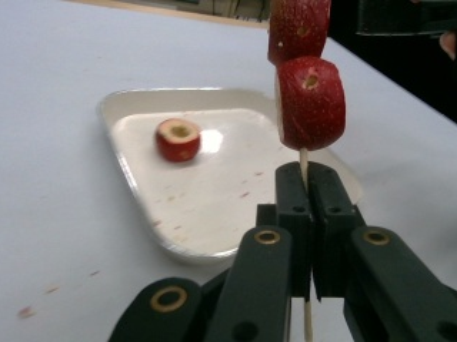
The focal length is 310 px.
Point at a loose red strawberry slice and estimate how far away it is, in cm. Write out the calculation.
Location: (179, 140)
Endpoints: (156, 140), (199, 140)
Size in pixels = 199 - 156 = 43 px
Physical size ≈ 2.6 cm
Distance from the camera = focal length * physical size / size in pixels = 310 * 2.6 / 43 = 18.7 cm
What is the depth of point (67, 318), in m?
0.122
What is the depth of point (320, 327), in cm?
15.3
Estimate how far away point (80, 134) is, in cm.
20.0
